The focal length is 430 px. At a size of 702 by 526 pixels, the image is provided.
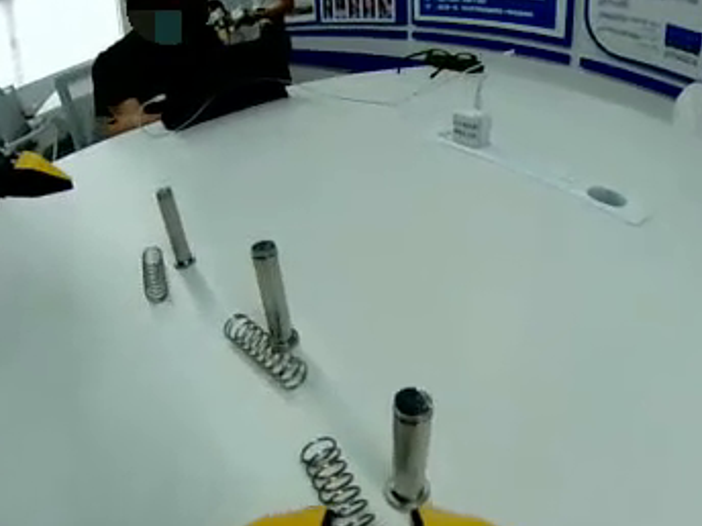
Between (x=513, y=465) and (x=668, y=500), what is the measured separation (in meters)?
0.07

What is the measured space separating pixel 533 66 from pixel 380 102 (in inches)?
73.46

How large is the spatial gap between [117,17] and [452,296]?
15.418 feet

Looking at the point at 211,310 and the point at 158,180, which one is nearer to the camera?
the point at 211,310

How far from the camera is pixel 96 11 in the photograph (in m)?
3.19

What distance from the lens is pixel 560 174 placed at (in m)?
0.40

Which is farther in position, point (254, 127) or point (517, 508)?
point (254, 127)

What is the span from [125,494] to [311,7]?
4094 millimetres

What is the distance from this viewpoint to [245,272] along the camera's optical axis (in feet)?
0.90

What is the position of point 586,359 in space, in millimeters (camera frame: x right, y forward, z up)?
(120, 192, -47)

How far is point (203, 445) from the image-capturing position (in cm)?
16.6

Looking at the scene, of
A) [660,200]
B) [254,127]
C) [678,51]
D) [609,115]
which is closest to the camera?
[660,200]

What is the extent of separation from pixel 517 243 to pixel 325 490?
21.4 cm

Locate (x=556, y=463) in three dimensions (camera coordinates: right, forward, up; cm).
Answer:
(8.3, 14.6, -8.0)

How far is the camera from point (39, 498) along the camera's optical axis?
0.447 ft

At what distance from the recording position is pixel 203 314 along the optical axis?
0.24 m

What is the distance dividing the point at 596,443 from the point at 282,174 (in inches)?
13.93

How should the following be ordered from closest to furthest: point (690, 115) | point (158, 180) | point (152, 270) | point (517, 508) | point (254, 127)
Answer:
point (517, 508) < point (152, 270) < point (158, 180) < point (254, 127) < point (690, 115)

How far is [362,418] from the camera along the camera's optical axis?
0.17 m

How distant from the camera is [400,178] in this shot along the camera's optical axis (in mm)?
389

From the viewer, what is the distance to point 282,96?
2.438 feet

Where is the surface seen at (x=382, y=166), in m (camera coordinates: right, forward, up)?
(0.030, 0.416, 0.096)

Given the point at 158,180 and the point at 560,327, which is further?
the point at 158,180
